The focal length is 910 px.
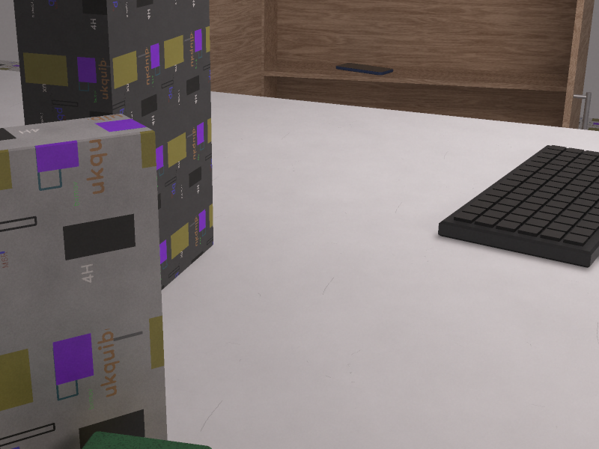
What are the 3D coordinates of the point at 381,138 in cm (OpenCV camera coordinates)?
(9.8, -10.4, 109.4)

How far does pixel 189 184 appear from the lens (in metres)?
0.697

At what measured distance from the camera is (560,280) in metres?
0.705

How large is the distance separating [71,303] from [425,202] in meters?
0.506

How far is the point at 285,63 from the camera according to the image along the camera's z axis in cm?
252.7

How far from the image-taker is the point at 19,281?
0.407 m

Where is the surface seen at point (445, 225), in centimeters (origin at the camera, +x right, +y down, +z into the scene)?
(12.5, 0.1, 78.2)

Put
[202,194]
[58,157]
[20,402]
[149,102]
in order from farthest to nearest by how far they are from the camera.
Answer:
[202,194] > [149,102] > [20,402] > [58,157]

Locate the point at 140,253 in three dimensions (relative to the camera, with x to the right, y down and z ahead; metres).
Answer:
(-0.076, 0.014, 0.436)

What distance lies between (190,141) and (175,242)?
77 millimetres

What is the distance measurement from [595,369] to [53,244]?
0.349 meters

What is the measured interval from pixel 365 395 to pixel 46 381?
19.5cm

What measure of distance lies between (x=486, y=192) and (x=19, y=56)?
17.99 inches

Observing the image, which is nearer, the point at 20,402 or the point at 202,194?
the point at 20,402

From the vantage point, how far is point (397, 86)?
8.348ft

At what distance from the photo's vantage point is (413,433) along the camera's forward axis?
0.504 meters

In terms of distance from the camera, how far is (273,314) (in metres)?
0.640

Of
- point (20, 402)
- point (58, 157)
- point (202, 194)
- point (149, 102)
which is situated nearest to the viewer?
point (58, 157)

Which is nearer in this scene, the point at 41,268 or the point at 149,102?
the point at 41,268

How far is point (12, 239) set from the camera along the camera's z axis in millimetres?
399

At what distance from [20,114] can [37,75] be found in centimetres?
62.6

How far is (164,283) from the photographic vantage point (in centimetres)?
67.6
